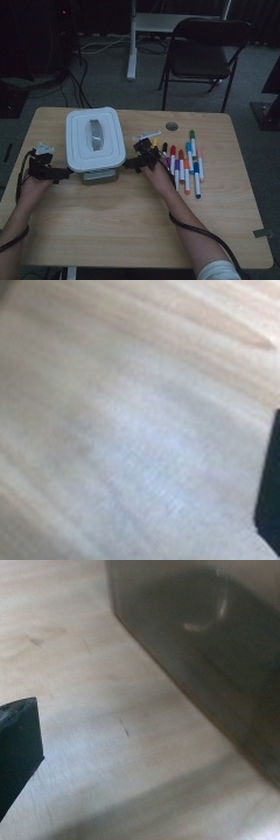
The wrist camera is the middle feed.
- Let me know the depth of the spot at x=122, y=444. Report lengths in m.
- Somewhere near 0.150 metres.
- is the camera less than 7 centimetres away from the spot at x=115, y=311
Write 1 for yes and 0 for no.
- 0
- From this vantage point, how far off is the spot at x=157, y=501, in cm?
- It's 14.4 centimetres away.
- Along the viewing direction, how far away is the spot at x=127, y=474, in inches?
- Estimated at 5.8 inches.
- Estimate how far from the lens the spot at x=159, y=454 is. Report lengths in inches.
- Looks like 5.9 inches.
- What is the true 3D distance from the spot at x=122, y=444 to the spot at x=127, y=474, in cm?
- It's about 0.9 centimetres.
